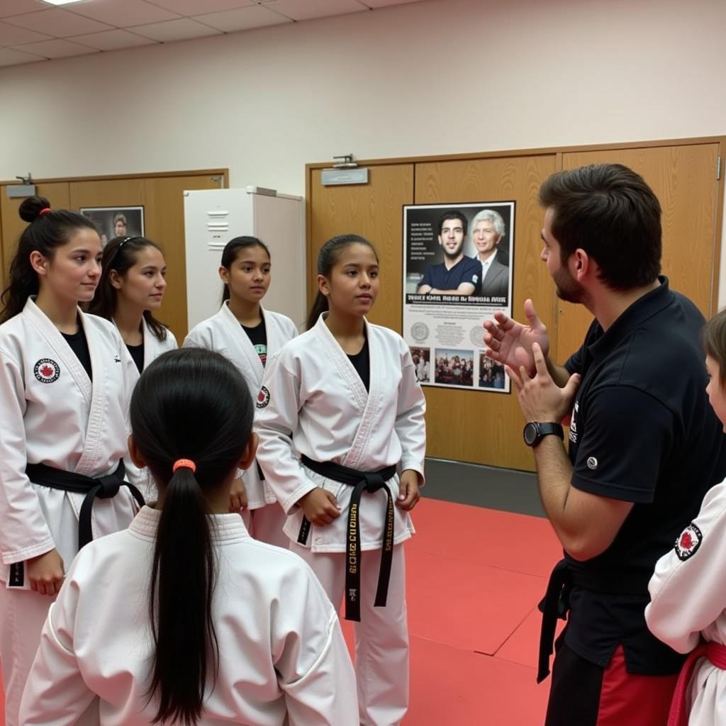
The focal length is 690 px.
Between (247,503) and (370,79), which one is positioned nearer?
(247,503)

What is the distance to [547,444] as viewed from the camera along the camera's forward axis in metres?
1.37

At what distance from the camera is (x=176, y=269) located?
20.2ft

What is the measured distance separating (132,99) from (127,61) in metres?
0.34

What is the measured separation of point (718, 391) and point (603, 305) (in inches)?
13.0

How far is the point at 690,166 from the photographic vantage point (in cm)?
420

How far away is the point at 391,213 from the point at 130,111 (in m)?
2.73

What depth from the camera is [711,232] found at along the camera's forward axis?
4211 mm

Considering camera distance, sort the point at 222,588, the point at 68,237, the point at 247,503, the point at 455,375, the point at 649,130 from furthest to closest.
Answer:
the point at 455,375
the point at 649,130
the point at 247,503
the point at 68,237
the point at 222,588

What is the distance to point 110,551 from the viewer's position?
42.7 inches

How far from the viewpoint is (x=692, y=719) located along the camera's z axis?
43.8 inches

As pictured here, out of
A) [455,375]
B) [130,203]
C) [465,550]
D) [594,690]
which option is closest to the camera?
[594,690]

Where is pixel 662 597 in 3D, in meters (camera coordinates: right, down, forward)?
(0.48, 0.38, 1.11)

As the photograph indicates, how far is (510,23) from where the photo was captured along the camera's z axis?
459 cm

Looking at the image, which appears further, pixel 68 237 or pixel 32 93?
pixel 32 93

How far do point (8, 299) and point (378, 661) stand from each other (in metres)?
1.54

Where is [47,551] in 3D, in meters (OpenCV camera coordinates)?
(-0.80, 0.48, 1.76)

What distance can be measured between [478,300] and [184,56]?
10.8ft

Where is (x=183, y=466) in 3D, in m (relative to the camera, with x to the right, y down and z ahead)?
(-0.27, 0.15, 1.03)

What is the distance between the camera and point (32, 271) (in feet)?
6.73

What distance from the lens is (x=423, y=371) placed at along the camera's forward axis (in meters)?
5.23

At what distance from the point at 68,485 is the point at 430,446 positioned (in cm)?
374

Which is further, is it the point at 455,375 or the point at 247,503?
the point at 455,375
